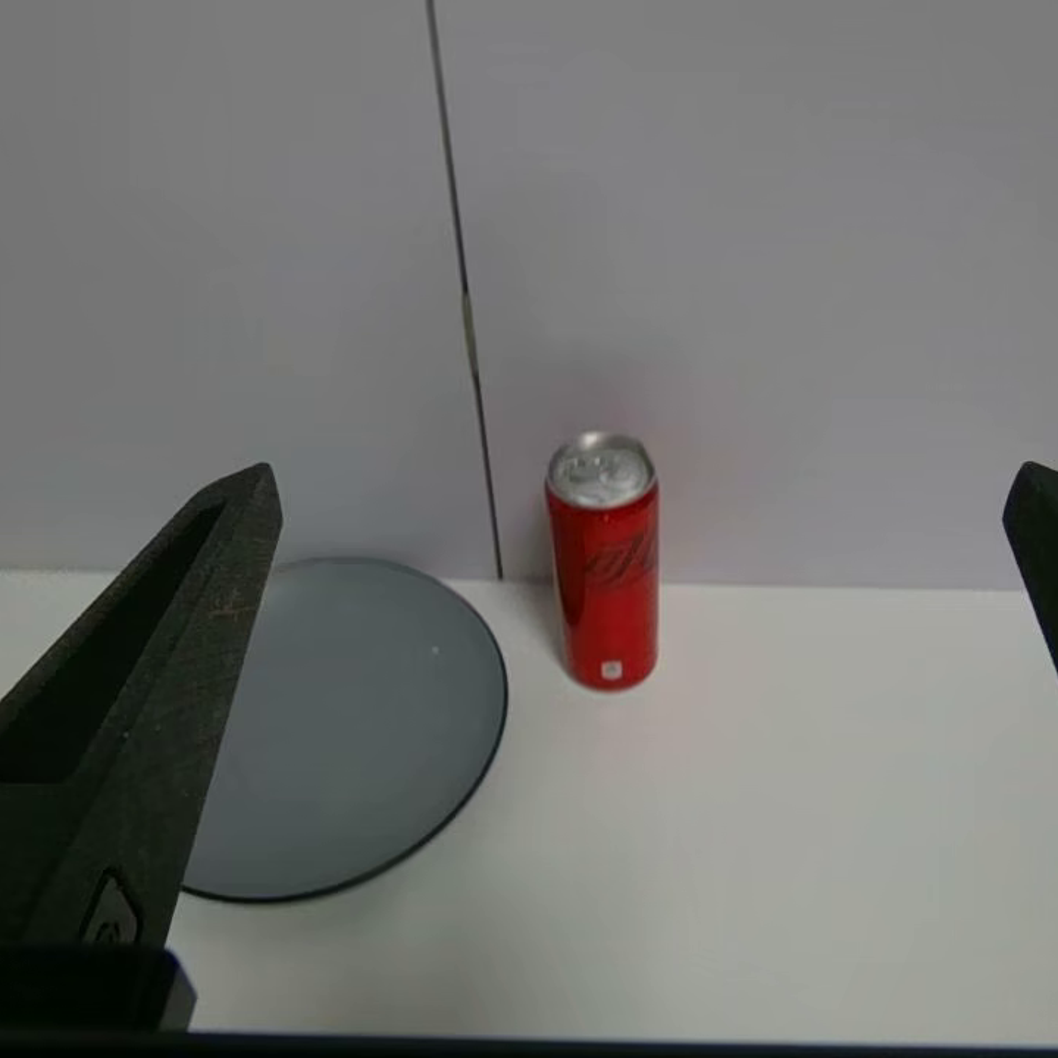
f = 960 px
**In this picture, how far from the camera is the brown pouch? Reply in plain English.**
This photo doesn't show any brown pouch.

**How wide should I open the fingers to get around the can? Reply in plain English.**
Just about 5.5 centimetres.

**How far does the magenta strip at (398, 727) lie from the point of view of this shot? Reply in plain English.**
I'd need a view that shows the magenta strip, and this one doesn't.

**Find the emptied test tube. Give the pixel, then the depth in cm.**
I can't find the emptied test tube in this picture.

